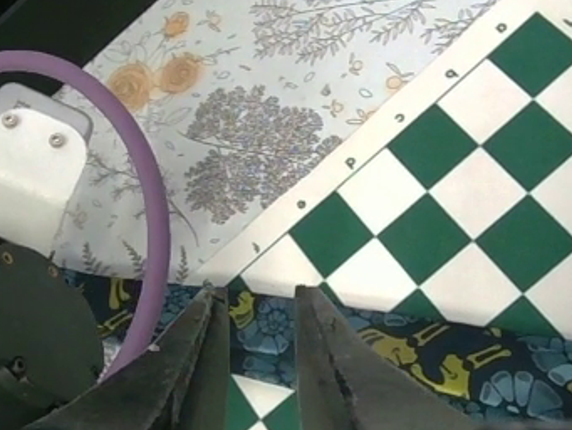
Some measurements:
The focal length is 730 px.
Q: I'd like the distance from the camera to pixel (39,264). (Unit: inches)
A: About 9.5 inches.
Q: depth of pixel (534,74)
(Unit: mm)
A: About 395 millimeters.
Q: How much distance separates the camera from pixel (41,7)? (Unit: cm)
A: About 45.5 centimeters.
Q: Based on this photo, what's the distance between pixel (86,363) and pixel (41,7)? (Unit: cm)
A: About 29.6 centimeters.
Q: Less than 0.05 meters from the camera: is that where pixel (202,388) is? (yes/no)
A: No.
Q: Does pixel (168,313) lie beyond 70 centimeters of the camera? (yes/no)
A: No.
